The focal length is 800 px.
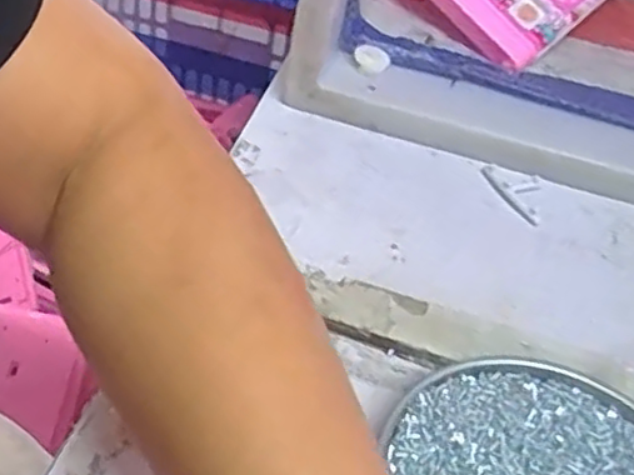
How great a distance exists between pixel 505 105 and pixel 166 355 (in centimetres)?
35.7

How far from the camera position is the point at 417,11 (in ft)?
1.90

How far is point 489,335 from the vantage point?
1.358 feet

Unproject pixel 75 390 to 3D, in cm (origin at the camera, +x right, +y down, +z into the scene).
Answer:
(-23.5, 14.9, 75.5)

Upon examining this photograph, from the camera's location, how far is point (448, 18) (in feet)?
1.84

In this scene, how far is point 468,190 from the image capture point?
492 mm

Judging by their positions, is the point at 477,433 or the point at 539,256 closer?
the point at 477,433

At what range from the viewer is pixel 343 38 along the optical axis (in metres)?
0.52

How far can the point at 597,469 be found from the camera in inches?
14.02

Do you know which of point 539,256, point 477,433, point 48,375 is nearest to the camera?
point 477,433

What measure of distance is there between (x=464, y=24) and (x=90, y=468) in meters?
0.38

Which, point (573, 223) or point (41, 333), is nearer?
point (573, 223)

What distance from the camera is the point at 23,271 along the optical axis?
34.10 inches

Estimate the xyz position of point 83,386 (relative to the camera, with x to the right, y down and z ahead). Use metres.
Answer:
(-0.228, 0.145, 0.756)

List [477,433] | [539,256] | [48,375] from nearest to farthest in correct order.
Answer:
1. [477,433]
2. [539,256]
3. [48,375]

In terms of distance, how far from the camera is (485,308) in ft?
1.40

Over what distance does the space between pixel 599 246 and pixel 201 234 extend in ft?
0.96

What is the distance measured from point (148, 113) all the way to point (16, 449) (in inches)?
9.30

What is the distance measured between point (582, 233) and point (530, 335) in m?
0.09

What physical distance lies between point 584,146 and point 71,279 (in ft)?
1.14

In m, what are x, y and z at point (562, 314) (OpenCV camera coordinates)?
(0.121, 0.038, 0.428)

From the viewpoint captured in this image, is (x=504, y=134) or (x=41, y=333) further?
(x=41, y=333)

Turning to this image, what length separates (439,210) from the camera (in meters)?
0.47
